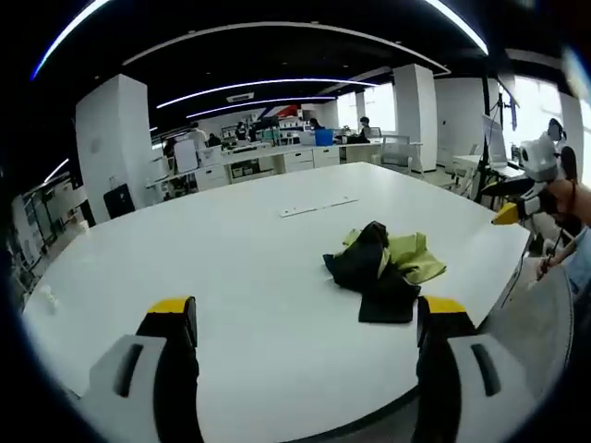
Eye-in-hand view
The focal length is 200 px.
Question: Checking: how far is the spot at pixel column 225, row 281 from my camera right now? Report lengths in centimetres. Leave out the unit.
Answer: 37.1

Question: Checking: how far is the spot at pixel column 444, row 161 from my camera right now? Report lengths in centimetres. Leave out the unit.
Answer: 401.0

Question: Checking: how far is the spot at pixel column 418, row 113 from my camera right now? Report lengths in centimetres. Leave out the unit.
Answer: 330.8

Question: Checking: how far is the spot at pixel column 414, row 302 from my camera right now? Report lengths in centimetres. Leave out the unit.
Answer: 26.9

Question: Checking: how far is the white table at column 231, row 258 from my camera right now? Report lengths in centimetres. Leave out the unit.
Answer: 44.1

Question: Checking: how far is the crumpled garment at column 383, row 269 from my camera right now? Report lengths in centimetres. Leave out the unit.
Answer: 31.3

